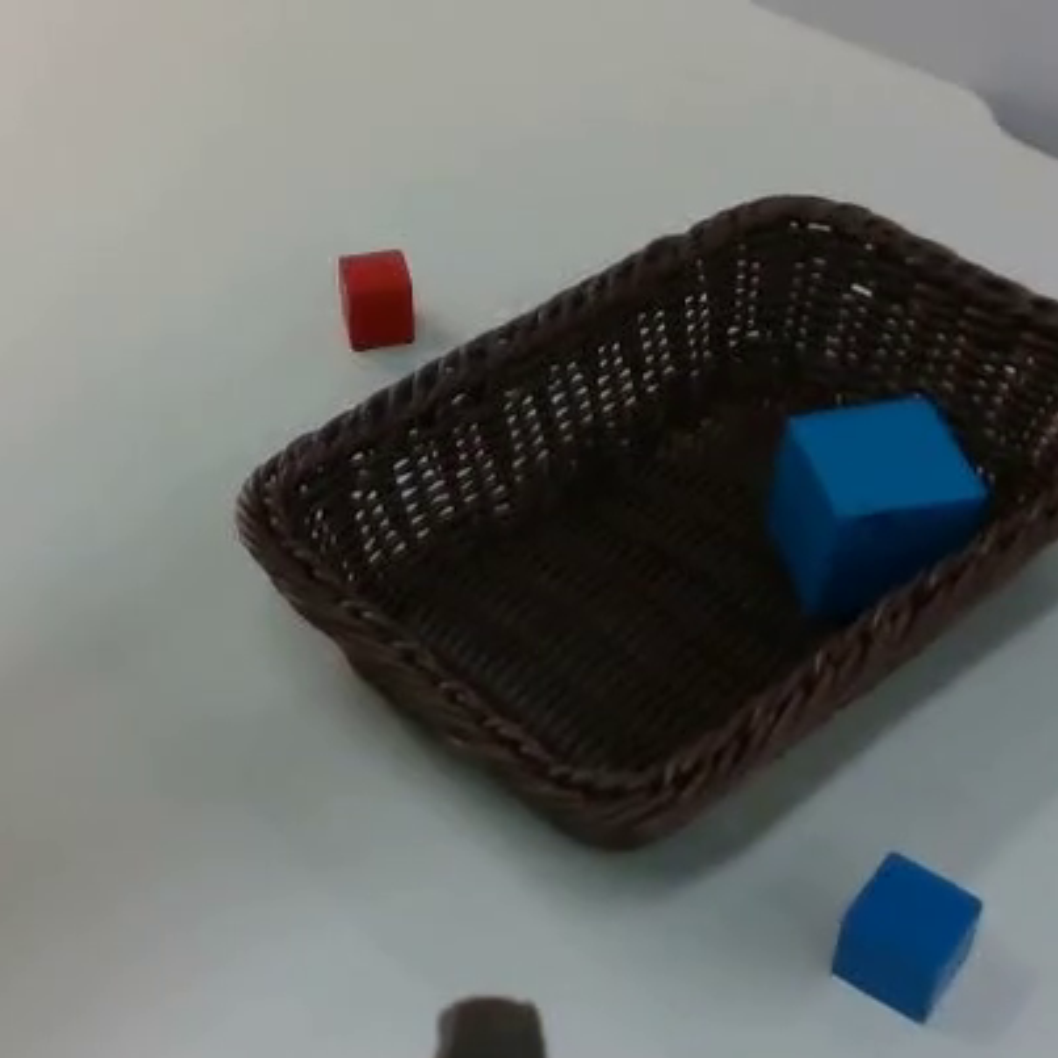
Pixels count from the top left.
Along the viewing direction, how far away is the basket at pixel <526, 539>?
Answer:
59.1 centimeters.
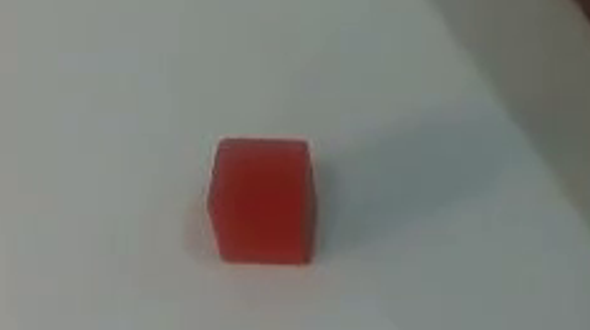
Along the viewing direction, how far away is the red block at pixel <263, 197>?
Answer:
47.1 centimeters.
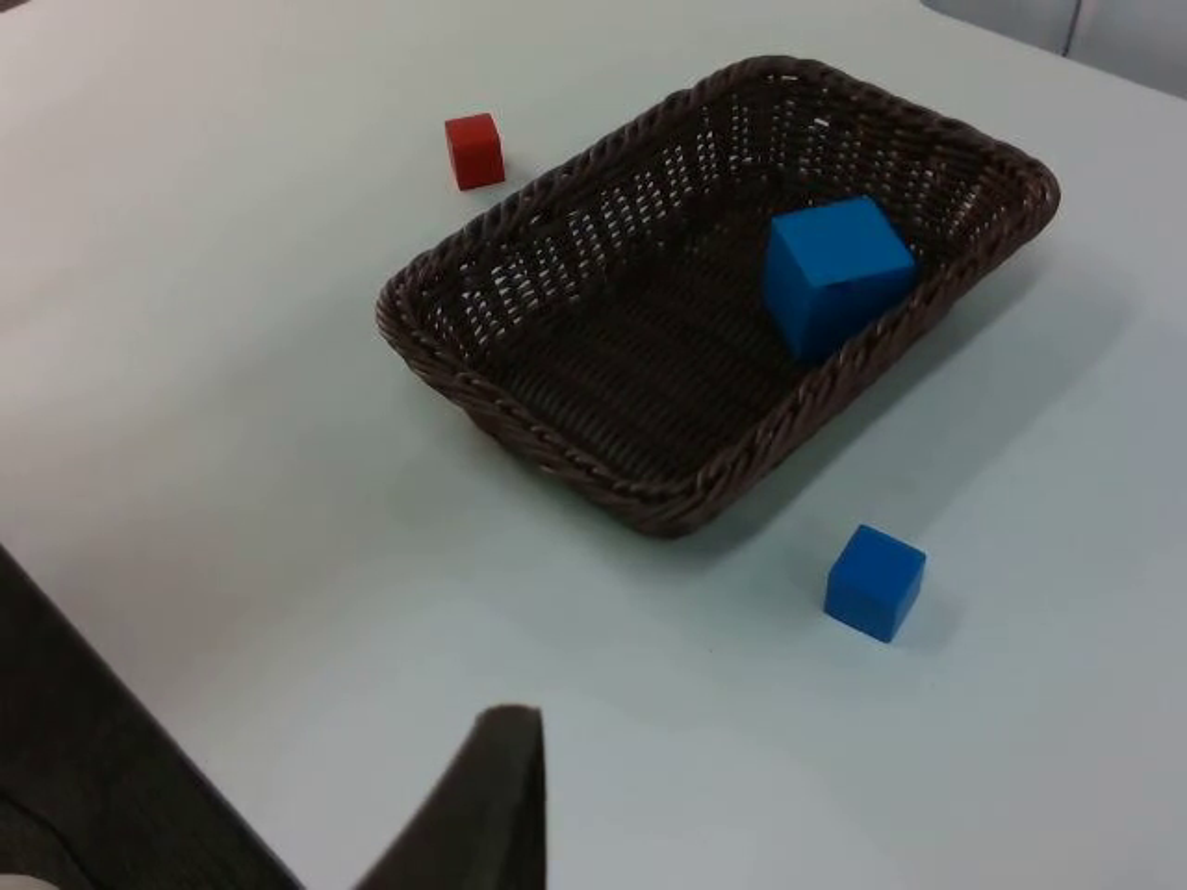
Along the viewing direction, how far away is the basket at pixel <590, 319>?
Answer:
57.7 centimeters.
